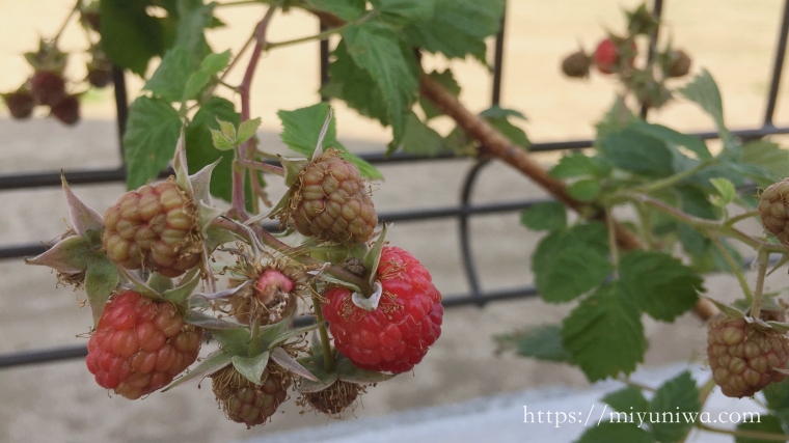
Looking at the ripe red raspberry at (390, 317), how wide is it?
17 mm
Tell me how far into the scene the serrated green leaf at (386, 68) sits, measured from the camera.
205 mm
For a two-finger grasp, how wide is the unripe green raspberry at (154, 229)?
13 mm
